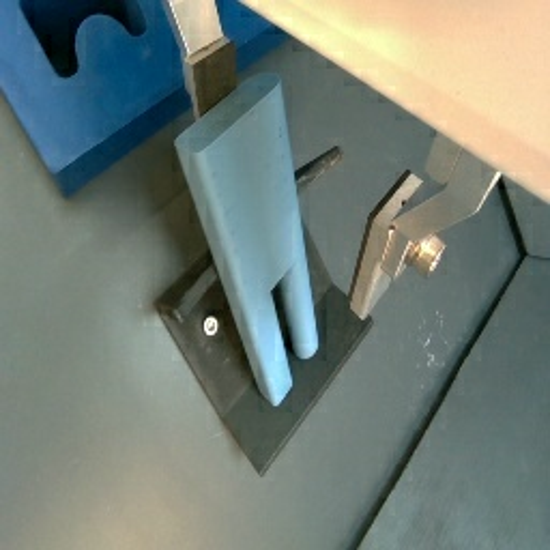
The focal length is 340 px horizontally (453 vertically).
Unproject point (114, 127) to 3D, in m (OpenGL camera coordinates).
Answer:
(-0.078, 0.056, -0.169)

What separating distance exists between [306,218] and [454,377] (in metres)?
0.22

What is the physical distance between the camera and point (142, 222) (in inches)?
8.69

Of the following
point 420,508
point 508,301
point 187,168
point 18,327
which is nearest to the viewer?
point 187,168

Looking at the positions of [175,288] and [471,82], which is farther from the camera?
[175,288]

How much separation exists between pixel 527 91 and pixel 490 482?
32.1cm

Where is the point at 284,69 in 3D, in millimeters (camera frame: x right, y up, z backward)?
(13, 125, -270)

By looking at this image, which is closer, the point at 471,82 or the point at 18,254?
the point at 471,82

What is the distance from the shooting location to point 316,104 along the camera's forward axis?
283mm

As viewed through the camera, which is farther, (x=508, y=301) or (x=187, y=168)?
(x=508, y=301)

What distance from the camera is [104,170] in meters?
0.21

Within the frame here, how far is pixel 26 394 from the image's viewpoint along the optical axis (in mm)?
191

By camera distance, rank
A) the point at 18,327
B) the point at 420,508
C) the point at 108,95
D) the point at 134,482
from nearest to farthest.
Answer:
the point at 108,95 < the point at 18,327 < the point at 134,482 < the point at 420,508

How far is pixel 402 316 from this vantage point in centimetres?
32.1

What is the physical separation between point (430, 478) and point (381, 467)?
0.04 metres

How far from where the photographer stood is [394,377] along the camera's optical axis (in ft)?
1.03

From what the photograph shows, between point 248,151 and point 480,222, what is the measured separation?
0.34m

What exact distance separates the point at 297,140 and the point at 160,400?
0.18 meters

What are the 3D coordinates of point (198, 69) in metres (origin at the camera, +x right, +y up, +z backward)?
(-0.028, 0.062, -0.135)

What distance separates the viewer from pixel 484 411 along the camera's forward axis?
32.1 centimetres

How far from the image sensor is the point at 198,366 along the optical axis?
227 mm

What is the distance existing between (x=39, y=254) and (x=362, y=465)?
276 mm

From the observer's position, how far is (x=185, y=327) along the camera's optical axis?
0.22 meters
